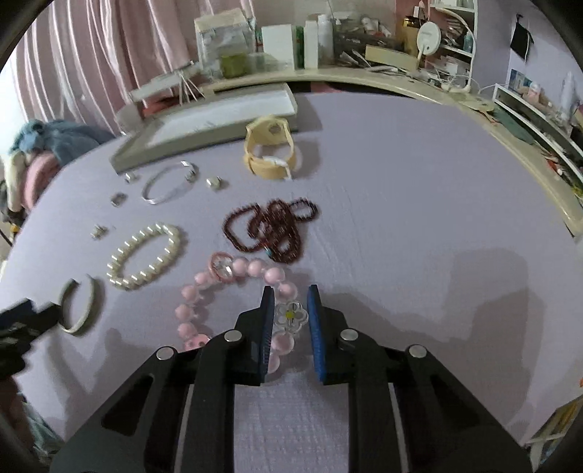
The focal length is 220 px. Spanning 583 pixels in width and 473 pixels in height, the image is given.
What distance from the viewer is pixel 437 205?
17.8 centimetres

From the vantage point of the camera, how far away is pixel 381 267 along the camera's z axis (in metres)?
0.146

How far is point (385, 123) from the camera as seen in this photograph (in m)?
0.286

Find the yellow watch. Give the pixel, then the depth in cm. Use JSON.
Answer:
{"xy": [269, 149], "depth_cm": 24.9}

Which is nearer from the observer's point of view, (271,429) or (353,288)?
(271,429)

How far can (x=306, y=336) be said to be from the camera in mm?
119

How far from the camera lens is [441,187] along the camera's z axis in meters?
0.193

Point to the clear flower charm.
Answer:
[290,316]

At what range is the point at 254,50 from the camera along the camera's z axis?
59.0cm

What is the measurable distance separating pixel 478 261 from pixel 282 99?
393 millimetres

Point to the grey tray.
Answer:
(204, 127)

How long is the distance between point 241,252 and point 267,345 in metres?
0.095

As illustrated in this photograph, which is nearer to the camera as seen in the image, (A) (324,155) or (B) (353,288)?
(B) (353,288)

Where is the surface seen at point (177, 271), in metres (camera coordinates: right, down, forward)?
(-0.088, 0.027, 0.156)

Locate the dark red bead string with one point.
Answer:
(271, 229)

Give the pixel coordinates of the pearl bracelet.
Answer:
[145, 256]

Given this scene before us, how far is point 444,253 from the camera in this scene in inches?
5.78

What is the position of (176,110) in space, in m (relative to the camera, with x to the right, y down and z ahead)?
(-0.239, -0.265, 0.371)

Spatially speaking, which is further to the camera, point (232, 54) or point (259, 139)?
point (232, 54)

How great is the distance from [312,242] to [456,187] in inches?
6.98

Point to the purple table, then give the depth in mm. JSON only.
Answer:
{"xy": [418, 203], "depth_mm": 181}

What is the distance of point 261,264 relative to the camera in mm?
149

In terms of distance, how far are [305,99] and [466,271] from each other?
0.381 meters
